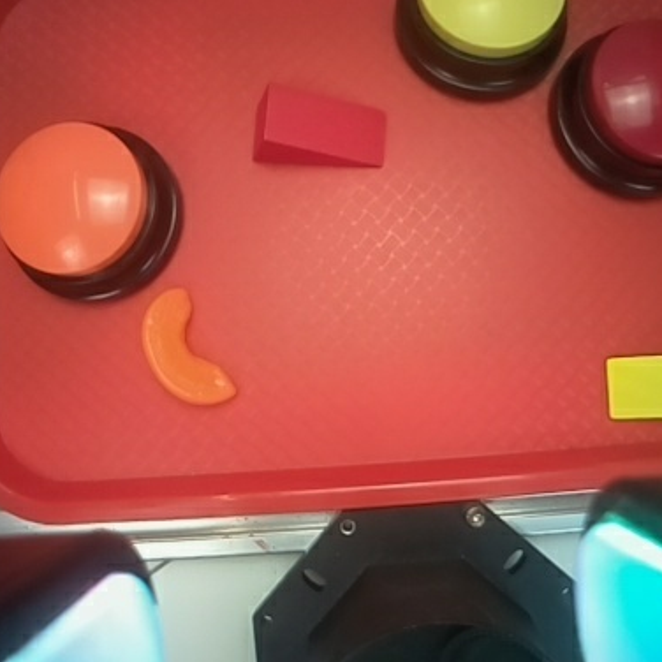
width of the wedge block at (319, 127)? Give it in mm. A rough figure will do. Tell me briefly. 34 millimeters
How long is the wedge block at (319, 127) physically? Give it in mm. A rough figure will do. Tell me briefly. Looks like 63 millimeters.
